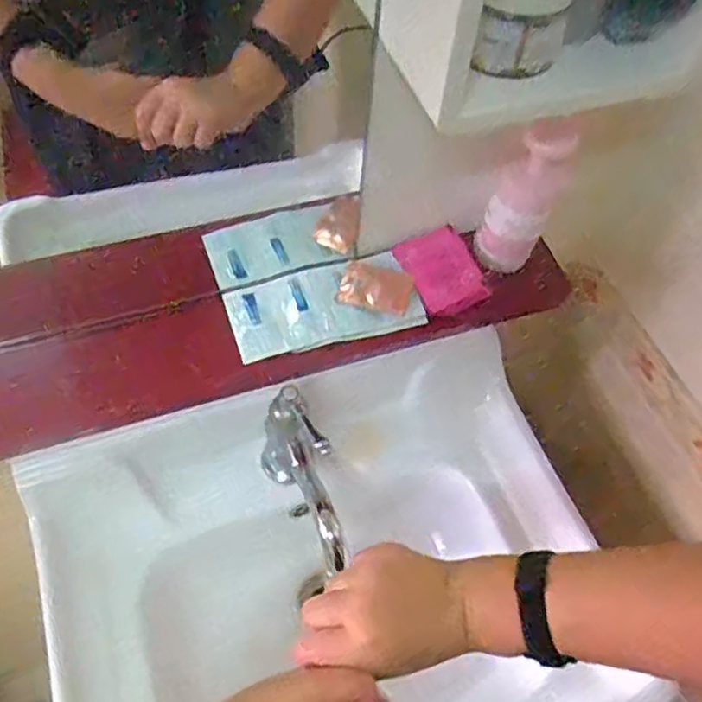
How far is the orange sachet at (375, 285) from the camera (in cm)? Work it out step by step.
Opposite edges: (341, 279), (411, 296)
Physical size ≈ 7.0 cm
Size in the image = √((411 - 341)² + (296 - 279)²) = 72 px
Focal length ≈ 680 px
Depth = focal length × physical size / size in the image = 680 × 7.0 / 72 = 66.1 cm
